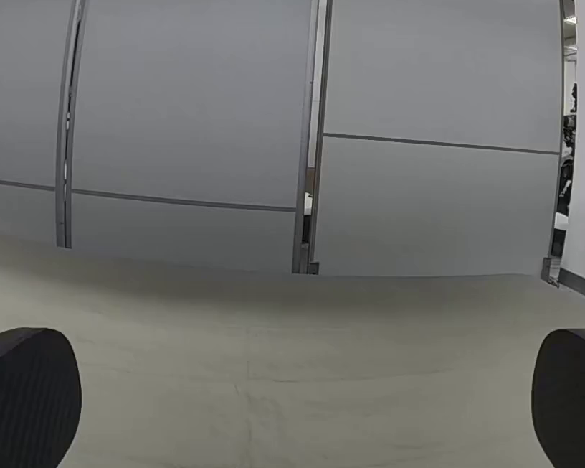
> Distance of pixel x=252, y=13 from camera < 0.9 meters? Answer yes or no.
No
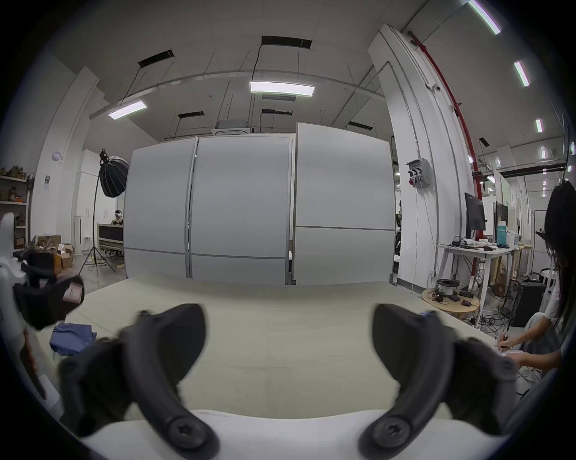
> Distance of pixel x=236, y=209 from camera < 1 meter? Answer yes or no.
No
